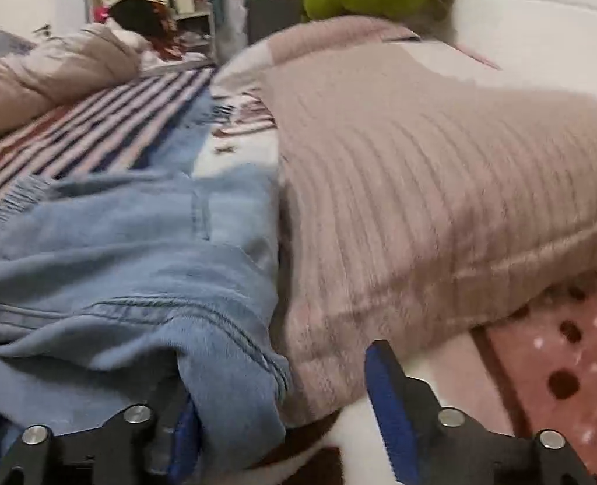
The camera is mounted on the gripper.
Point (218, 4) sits 233 centimetres from the camera.
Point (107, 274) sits 15 centimetres from the camera.
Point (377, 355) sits 10 centimetres from the camera.
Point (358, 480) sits 12 centimetres from the camera.
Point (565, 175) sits 17 centimetres from the camera.
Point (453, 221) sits 17 centimetres from the camera.
